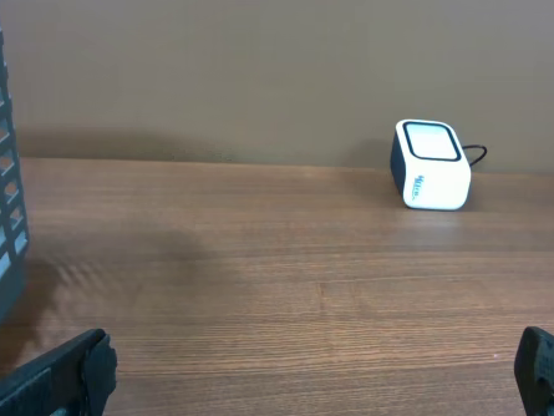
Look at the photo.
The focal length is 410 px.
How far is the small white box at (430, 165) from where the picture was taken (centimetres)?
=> It's about 52.4 centimetres away.
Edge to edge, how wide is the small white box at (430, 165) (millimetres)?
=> Around 112 millimetres, I'd say.
